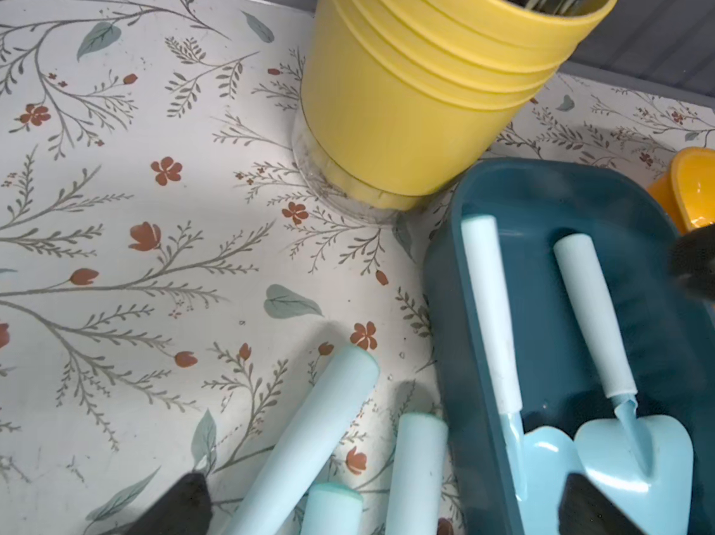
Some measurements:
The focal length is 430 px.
### Which way is the pencil cup seen at <430, 59> from the fingertips, left or right, and how far? (in m)
Right: 0.018 m.

### Should the TCP slide left or right to align with the dark teal plastic box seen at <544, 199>?
Right.

### Relative to the claw's center line in the wrist camera, how far up or down is the pencil cup seen at <430, 59>? (in m)
Up: 0.077 m.

